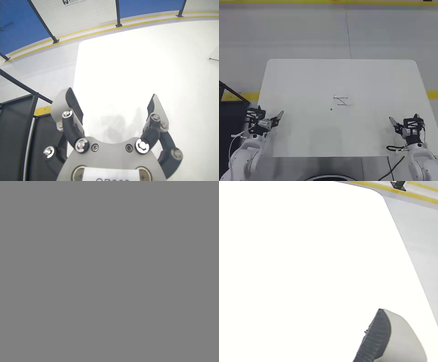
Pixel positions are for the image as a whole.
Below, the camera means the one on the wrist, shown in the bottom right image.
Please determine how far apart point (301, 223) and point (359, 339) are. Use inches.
8.2

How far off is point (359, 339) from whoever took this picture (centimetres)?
23.1

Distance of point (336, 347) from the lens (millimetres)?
213

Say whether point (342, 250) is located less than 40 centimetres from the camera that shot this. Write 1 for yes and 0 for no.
1

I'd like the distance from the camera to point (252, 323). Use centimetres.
19.7

